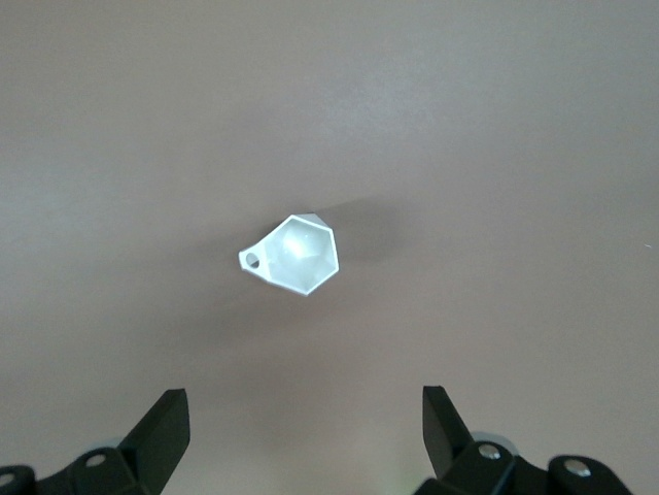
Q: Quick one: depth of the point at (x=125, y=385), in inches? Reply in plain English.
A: It's roughly 22.6 inches from the lens.
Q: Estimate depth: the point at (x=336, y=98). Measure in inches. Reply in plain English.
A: Around 18.9 inches.
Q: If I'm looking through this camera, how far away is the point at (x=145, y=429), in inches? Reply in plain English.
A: Somewhere near 4.7 inches.
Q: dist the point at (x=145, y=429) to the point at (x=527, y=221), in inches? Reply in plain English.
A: 19.8 inches
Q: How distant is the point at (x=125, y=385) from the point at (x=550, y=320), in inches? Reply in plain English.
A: approx 23.9 inches
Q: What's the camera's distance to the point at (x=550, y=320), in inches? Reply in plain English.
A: About 21.2 inches.
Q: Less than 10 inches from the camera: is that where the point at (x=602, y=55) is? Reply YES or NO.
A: NO
